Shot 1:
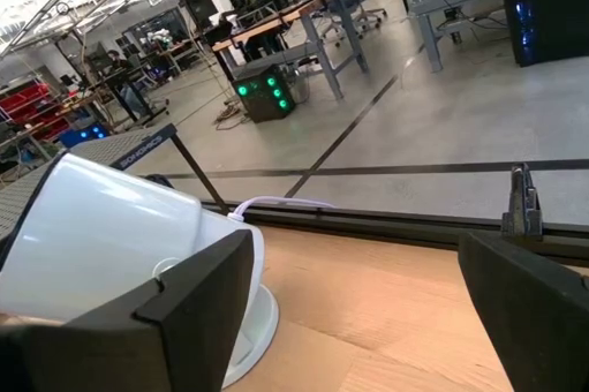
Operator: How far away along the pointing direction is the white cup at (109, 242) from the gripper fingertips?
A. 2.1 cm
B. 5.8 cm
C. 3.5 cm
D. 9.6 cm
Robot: D
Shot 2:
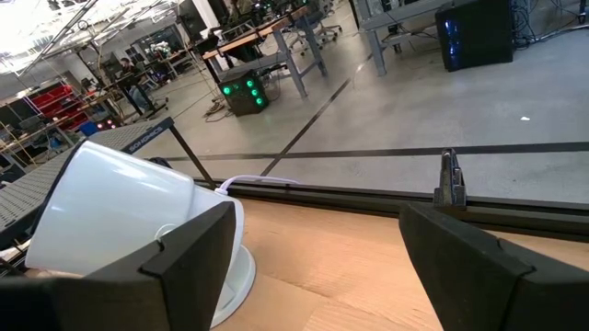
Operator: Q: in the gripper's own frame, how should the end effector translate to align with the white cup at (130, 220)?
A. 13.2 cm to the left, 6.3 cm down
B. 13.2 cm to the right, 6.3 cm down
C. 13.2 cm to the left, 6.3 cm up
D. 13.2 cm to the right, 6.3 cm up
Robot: A
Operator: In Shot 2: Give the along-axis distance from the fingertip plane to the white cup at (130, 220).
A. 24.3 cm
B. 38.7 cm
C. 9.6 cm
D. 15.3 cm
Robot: C
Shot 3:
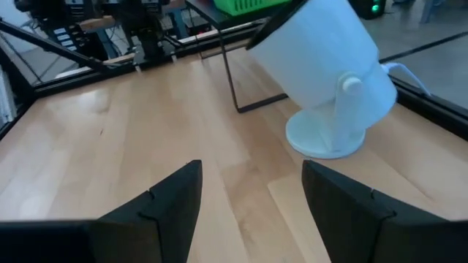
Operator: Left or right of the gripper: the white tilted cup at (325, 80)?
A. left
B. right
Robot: B
